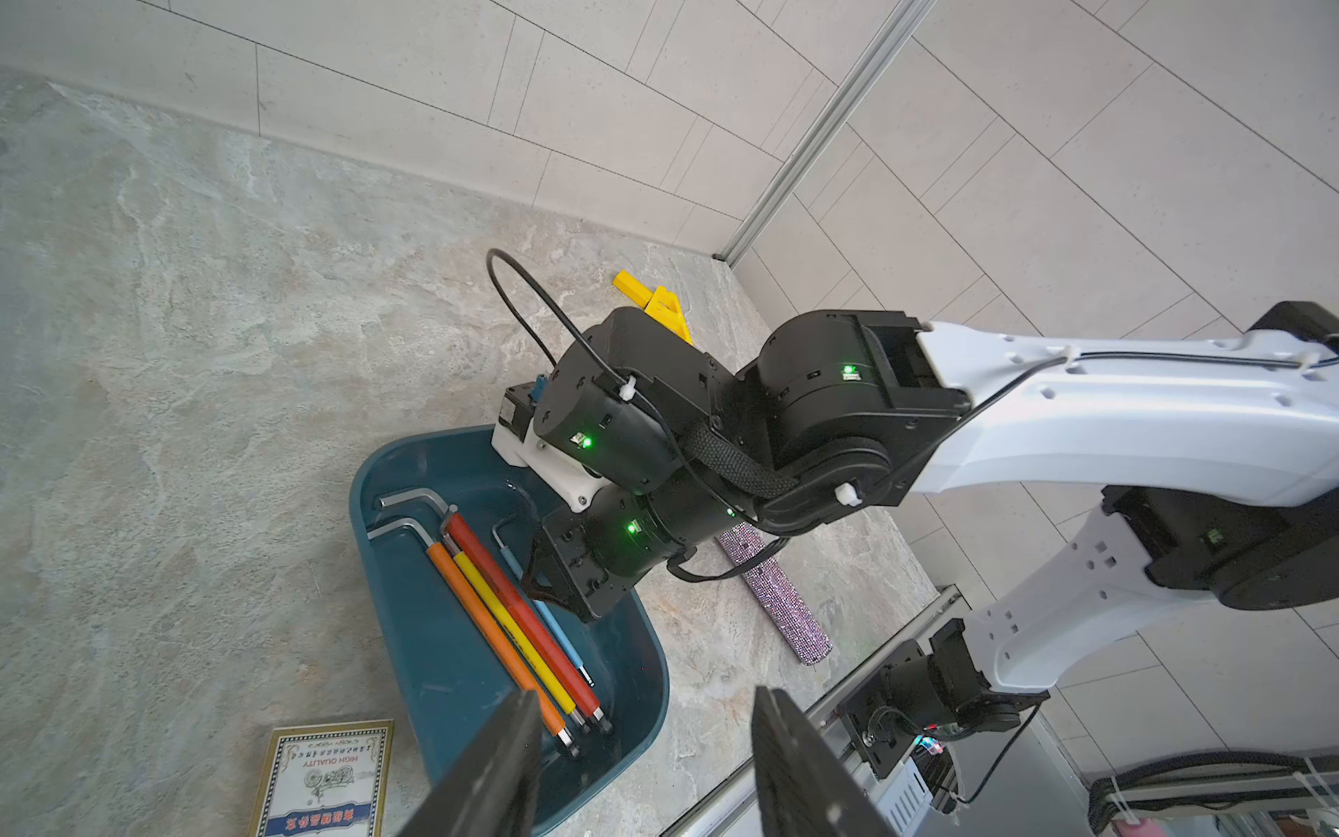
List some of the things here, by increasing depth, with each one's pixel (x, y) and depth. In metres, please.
1. dark teal plastic tray: [450, 681], 0.311 m
2. orange paint roller handle: [554, 722], 0.326 m
3. pink glitter case: [770, 584], 0.474 m

